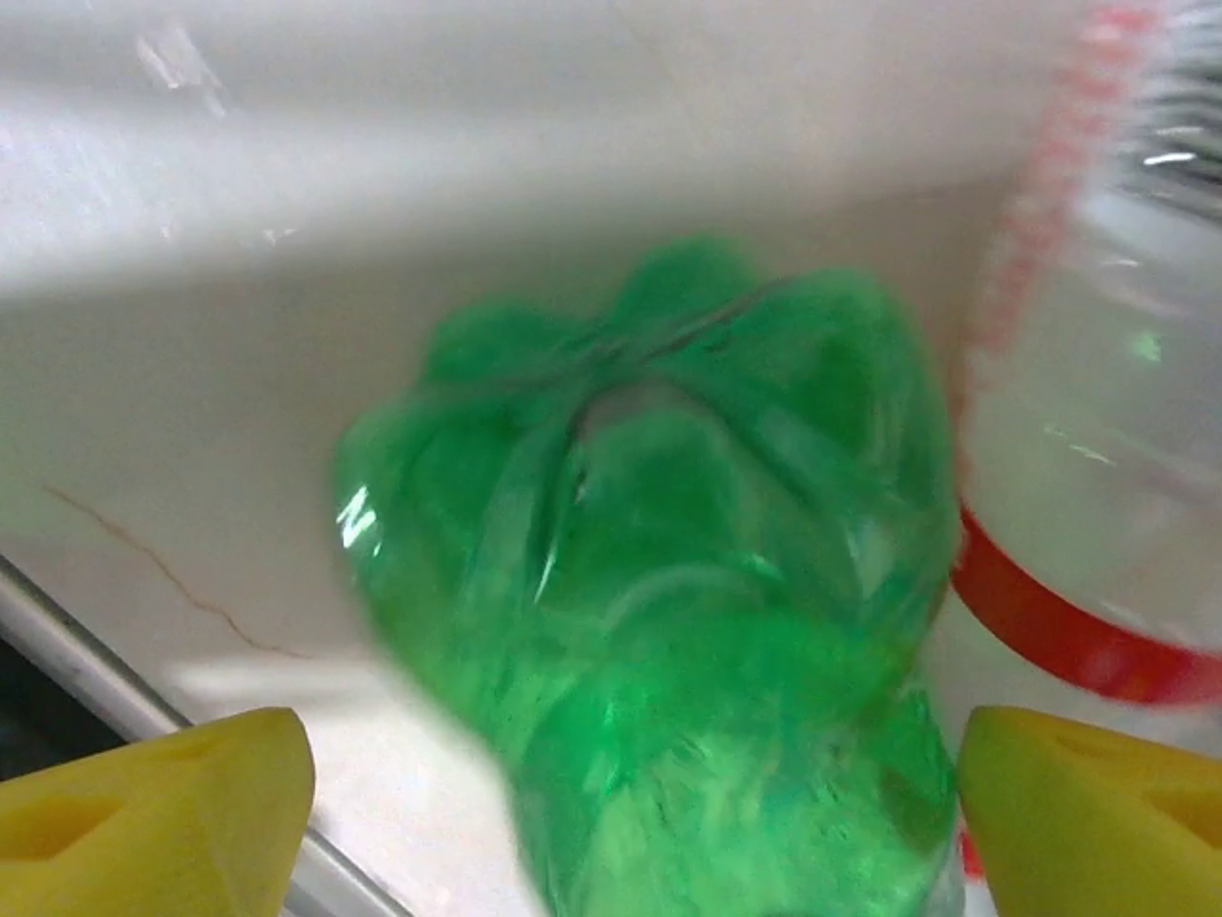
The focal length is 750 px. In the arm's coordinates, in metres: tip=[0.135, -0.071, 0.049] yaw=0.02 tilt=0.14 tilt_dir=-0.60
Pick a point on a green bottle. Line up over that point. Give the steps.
Green bottle: at (669, 633)
Going straight down, the gripper lands at: (624, 737)
Error right in the picture ~ 0.007 m
Error up in the picture ~ 0.011 m
Picture right, in the arm's axes = (cos(yaw), sin(yaw)) = (cos(0.02), sin(0.02)) = (1.000, 0.020)
Picture up, in the arm's axes = (-sin(yaw), cos(yaw)) = (-0.020, 1.000)
Move = error right * picture right + error up * picture up = 0.007 * (1.000, 0.020) + 0.011 * (-0.020, 1.000) = (0.007, 0.011) m
Goal = tip + move = (0.135, -0.071) + (0.007, 0.011) = (0.142, -0.060) m
Length of the move = sqrt(0.007**2 + 0.011**2) = 0.013 m
Lined up before moving (within 0.02 m)? 0.013 < 0.02, so yes
